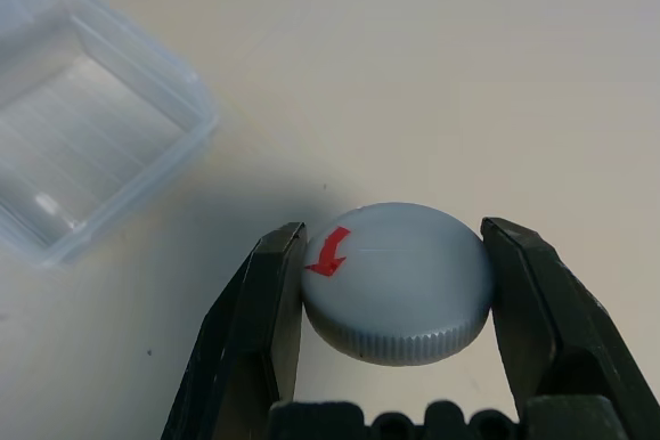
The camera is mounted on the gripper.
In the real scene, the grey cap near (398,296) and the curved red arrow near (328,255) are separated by 21mm, point to point.
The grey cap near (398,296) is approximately 47mm in width.
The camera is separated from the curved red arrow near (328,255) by 113mm.
